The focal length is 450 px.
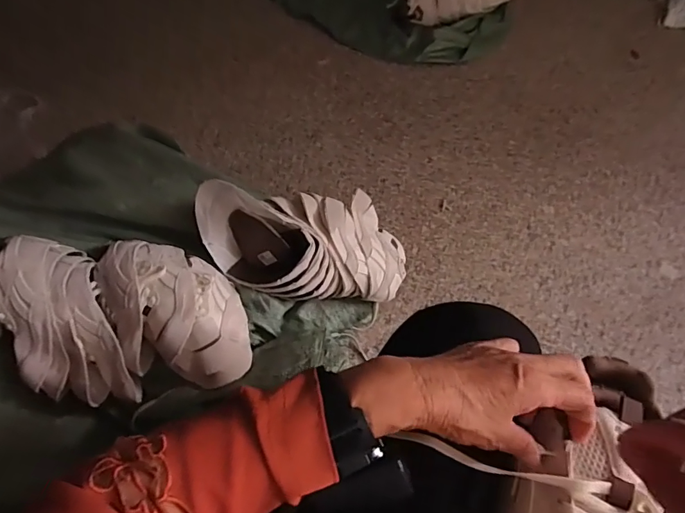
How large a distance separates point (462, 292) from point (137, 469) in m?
0.755

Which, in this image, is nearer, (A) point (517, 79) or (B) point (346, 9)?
(A) point (517, 79)

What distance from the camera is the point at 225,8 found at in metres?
1.455

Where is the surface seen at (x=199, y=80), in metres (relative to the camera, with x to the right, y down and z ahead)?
(-0.409, -0.504, 1.279)

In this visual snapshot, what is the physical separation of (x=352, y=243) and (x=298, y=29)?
0.921 metres

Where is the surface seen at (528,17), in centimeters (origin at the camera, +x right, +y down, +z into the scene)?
(54.5, -70.4, 136.9)

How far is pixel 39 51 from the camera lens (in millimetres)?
1229

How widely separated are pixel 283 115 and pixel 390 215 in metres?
0.421

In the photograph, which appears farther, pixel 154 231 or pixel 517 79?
pixel 517 79

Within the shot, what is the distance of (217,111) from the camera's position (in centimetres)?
120.2

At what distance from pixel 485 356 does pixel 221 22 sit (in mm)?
1434

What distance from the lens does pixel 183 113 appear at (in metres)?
1.194

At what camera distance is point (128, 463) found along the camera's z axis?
0.247 metres

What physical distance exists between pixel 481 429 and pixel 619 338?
27.86 inches

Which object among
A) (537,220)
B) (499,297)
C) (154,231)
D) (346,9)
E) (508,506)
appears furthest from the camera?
(346,9)

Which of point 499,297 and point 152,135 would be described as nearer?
point 152,135

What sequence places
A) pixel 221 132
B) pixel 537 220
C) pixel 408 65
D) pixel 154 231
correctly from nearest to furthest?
pixel 154 231
pixel 537 220
pixel 221 132
pixel 408 65

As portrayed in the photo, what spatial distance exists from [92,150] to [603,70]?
4.170ft

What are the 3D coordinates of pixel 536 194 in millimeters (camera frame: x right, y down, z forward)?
(440, -140, 1046)

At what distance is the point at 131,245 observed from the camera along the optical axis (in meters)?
0.673

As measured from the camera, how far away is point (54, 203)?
71.3 centimetres

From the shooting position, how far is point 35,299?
0.561 m

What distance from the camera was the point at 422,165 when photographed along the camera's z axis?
1091 millimetres
